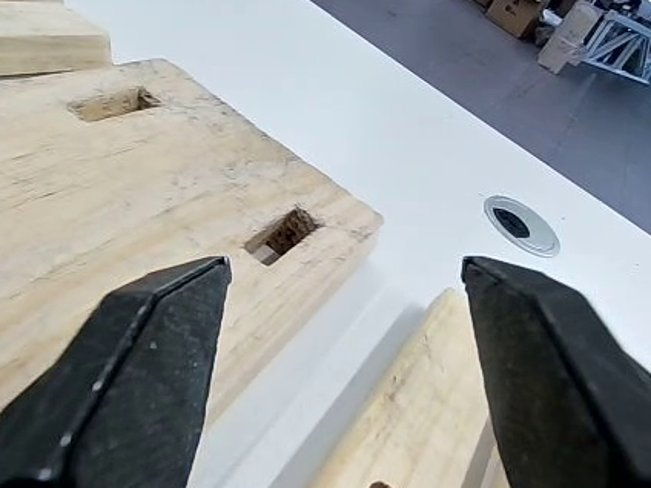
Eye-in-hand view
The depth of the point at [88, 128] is 177mm.
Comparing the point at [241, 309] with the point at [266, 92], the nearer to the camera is the point at [241, 309].
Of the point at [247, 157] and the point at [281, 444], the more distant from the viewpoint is the point at [247, 157].
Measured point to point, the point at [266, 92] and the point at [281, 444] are 225mm apart.
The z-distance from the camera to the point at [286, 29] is 389mm.
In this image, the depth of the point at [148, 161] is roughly 176mm.
